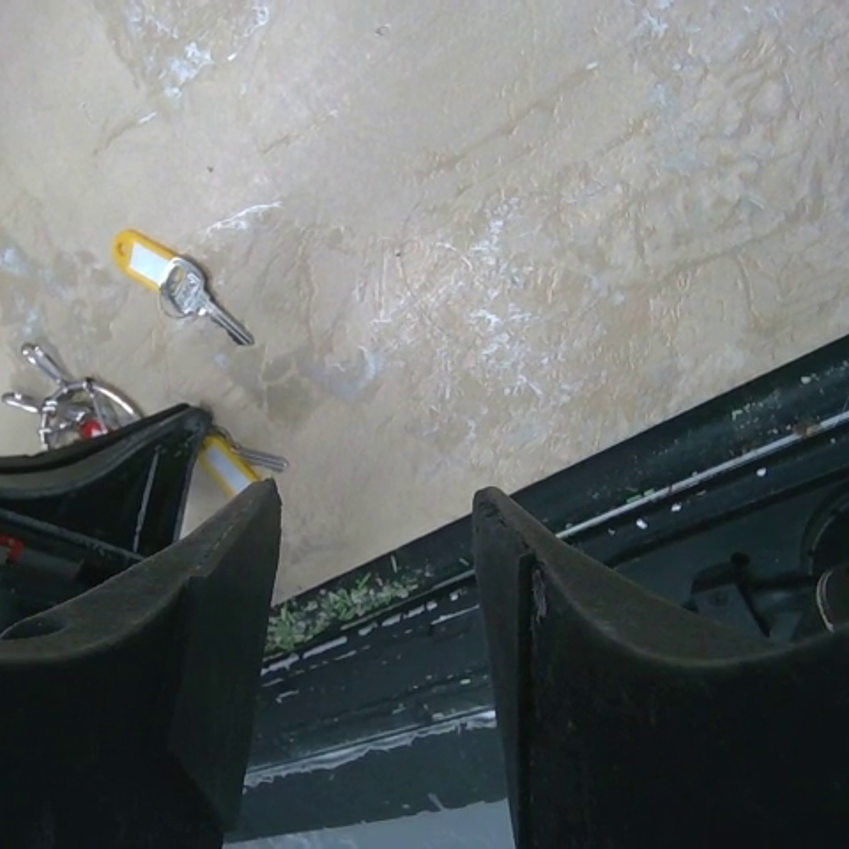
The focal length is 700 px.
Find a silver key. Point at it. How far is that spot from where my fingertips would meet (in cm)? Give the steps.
Where the fingertips would meet: pixel (374, 507), depth ≈ 15.0 cm
Silver key: pixel (184, 292), depth ≈ 33.3 cm
Forward = object depth - fingertip depth = 33.3 - 15.0 = 18.3 cm
Right of the fingertips ≈ -9.3 cm
Down from the fingertips ≈ -8.3 cm
Distance = sqrt(forward^2 + right^2 + down^2) = sqrt(18.3^2 + (-9.3)^2 + (-8.3)^2) = 22.1 cm
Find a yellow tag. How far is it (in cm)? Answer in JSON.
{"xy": [142, 257], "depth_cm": 33.7}
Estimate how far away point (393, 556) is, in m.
0.339
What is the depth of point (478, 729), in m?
0.345
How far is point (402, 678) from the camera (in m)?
0.361
